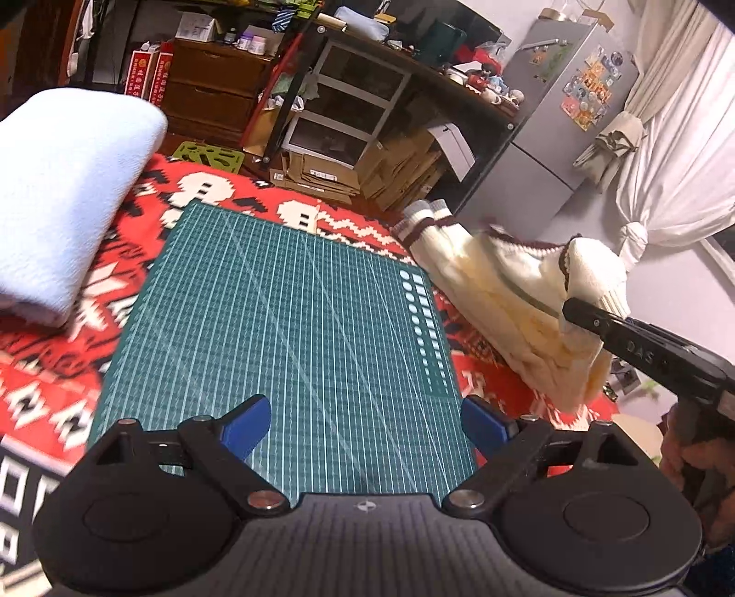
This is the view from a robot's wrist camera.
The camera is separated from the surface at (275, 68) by 113.1 centimetres.
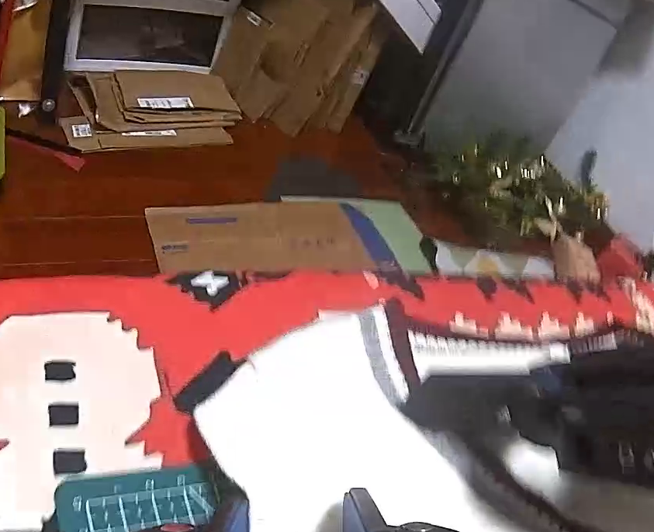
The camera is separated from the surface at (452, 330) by 27.3 centimetres.
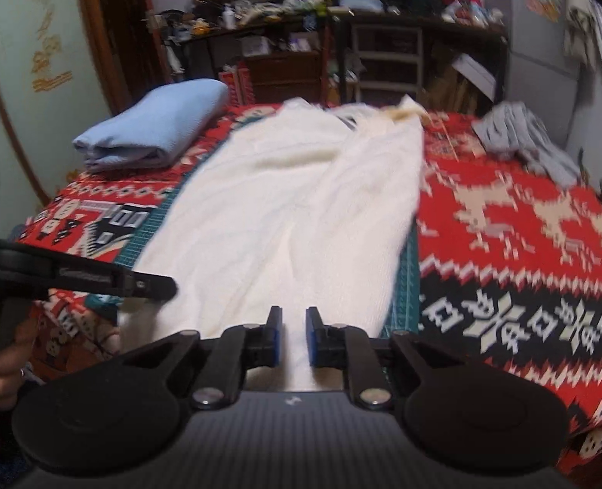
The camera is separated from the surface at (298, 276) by 20.8 centimetres.
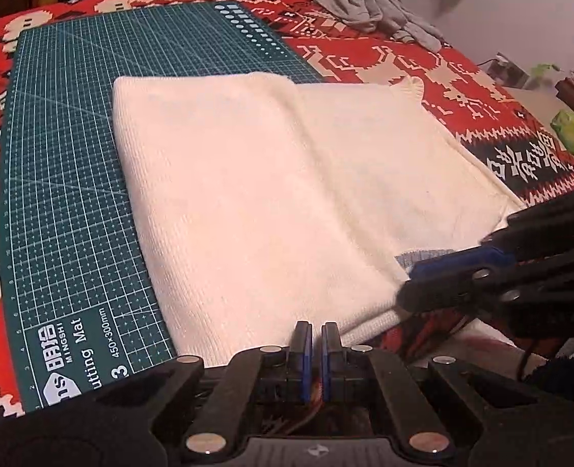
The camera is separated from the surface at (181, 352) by 15.9 centimetres.
